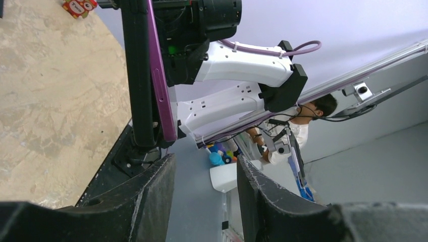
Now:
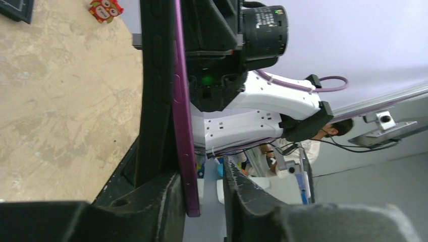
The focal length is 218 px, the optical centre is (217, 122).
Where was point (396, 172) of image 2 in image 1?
[384, 149]
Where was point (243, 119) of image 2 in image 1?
[225, 98]
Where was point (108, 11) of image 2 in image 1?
[82, 6]
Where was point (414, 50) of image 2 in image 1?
[381, 21]
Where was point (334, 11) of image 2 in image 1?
out of view
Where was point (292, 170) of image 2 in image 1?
[281, 151]
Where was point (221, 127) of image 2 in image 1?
[204, 106]
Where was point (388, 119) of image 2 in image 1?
[365, 89]
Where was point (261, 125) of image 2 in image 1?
[242, 99]
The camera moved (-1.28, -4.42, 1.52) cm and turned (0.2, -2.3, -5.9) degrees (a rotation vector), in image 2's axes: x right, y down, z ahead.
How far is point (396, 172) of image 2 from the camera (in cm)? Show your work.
Same point in image 1: (384, 149)
Lens distortion: small
Corrected for the turn = (384, 149) rotated by (-0.2, 2.3, 5.9) degrees = (395, 169)
Disparity in y = 169 - 172 = -3 px, too small to triangulate
Depth: about 275.6 cm
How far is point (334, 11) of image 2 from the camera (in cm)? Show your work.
Same point in image 1: out of view, so can't triangulate
Depth: about 59.0 cm
